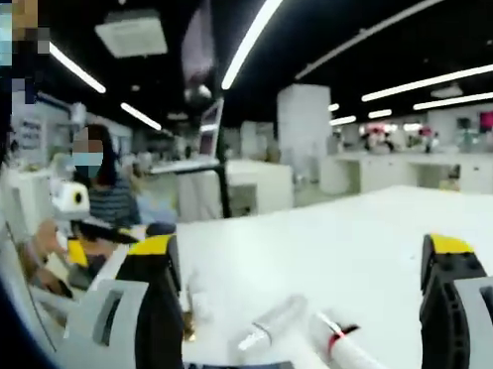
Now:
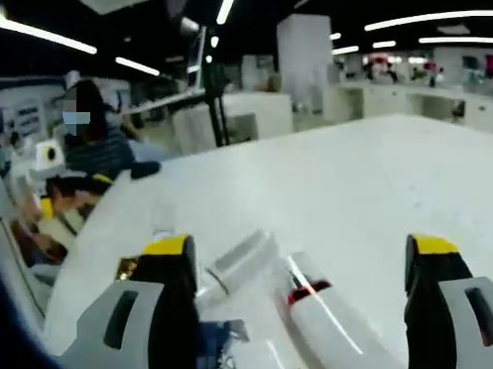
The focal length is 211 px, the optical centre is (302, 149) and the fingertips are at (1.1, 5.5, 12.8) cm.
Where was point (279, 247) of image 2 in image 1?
[310, 304]
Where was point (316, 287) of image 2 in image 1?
[347, 330]
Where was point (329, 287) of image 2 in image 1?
[358, 329]
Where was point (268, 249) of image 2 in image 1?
[302, 306]
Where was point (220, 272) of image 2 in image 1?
[265, 324]
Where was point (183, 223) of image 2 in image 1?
[213, 284]
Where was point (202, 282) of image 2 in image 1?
[248, 331]
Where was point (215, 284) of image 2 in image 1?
[262, 334]
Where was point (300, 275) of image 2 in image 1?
[332, 323]
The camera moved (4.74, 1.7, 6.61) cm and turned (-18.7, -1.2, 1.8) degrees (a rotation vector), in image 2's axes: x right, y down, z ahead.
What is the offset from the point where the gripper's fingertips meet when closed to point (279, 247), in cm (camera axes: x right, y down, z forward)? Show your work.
In image 1: (310, 304)
Lens distortion: too large to triangulate
Depth by eye ≈ 22.5 cm
Right of the camera ≈ -2.7 cm
Down from the camera ≈ 11.4 cm
Offset = (right, down, depth) − fingertips = (-2.7, 11.4, 22.5) − (1.1, 5.5, 12.8) = (-3.8, 5.9, 9.7) cm
Between the fingers? no
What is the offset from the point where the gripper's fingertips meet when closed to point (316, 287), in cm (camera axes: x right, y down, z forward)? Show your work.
In image 1: (347, 330)
Lens distortion: too large to triangulate
Depth by eye ≈ 13.4 cm
Right of the camera ≈ 1.1 cm
Down from the camera ≈ 10.3 cm
Offset = (right, down, depth) − fingertips = (1.1, 10.3, 13.4) − (1.1, 5.5, 12.8) = (0.0, 4.8, 0.6) cm
Between the fingers? no
